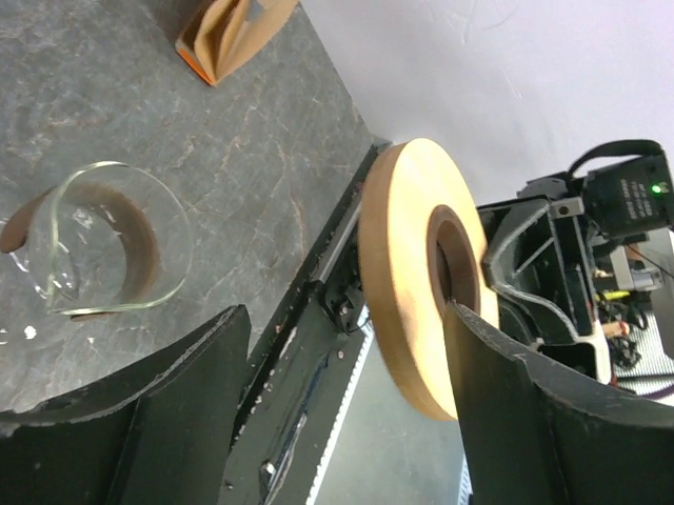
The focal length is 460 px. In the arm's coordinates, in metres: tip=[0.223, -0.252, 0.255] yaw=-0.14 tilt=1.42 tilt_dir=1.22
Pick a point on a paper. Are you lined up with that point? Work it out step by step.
Paper: at (233, 26)
Going straight down, the gripper lands at: (26, 381)
Error right in the picture ≈ 0.064 m
Error up in the picture ≈ 0.334 m
Picture right, in the arm's axes = (cos(yaw), sin(yaw)) = (cos(-0.14), sin(-0.14)) = (0.990, -0.140)
Picture up, in the arm's axes = (-sin(yaw), cos(yaw)) = (0.140, 0.990)
Move = error right × picture right + error up × picture up = 0.064 × (0.990, -0.140) + 0.334 × (0.140, 0.990) = (0.110, 0.322) m
Target = tip + move = (0.223, -0.252) + (0.110, 0.322) = (0.333, 0.070) m
Length of the move = √(0.110² + 0.322²) = 0.340 m
Lined up (within 0.02 m)? 0.340 ≥ 0.02, so no
